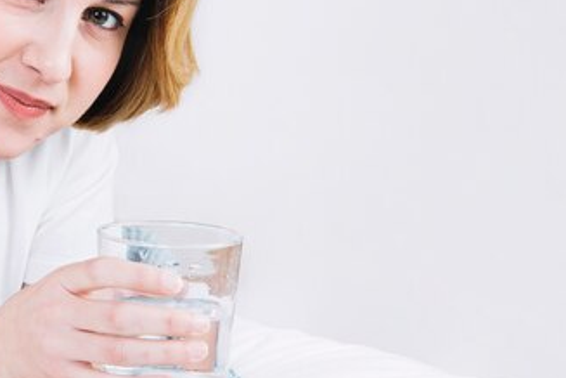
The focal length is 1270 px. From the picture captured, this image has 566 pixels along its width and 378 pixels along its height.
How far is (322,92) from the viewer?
2.76 meters

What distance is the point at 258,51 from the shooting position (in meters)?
2.73

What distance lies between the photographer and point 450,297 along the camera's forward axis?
2.78 m

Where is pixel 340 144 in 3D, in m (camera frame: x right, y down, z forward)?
(0.12, -0.10, 2.78)

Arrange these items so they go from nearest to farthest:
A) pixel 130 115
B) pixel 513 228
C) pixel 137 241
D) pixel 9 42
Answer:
1. pixel 137 241
2. pixel 9 42
3. pixel 130 115
4. pixel 513 228

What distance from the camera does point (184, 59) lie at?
5.23ft

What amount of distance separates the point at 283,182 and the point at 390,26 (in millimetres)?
412

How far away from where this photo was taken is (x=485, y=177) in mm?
2703

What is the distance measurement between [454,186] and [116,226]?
5.58 feet

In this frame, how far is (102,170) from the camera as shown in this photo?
175 centimetres

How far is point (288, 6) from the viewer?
8.93 feet

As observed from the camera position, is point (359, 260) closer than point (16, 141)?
No

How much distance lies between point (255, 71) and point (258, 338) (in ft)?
3.52

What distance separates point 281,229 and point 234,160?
0.20 metres

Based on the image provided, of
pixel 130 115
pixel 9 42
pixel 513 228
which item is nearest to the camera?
pixel 9 42

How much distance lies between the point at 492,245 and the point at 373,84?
0.43m

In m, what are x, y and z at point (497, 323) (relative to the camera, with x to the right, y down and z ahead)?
(0.46, 0.29, 2.75)

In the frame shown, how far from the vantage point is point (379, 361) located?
5.56 ft

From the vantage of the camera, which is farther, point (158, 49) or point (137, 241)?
point (158, 49)

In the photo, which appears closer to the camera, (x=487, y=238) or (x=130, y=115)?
(x=130, y=115)

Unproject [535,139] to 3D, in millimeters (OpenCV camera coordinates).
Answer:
(521, -102, 2652)

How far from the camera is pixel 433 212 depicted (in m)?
2.75

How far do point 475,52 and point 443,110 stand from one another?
0.14 m
